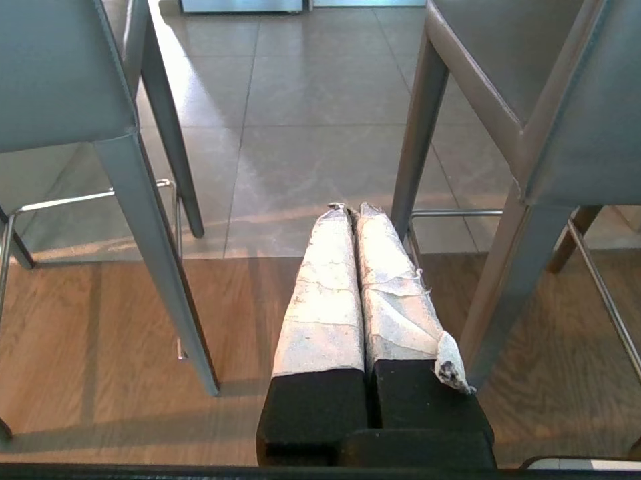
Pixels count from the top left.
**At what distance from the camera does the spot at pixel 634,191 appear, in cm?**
32.9 cm or so.

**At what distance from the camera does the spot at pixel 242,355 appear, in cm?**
81.9 cm or so.

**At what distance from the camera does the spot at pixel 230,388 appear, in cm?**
77.0 cm or so.

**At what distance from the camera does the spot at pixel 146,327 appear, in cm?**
85.4 cm or so.

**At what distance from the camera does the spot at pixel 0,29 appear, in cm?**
31.2 cm or so.

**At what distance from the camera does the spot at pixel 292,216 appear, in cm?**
110.4 cm or so.

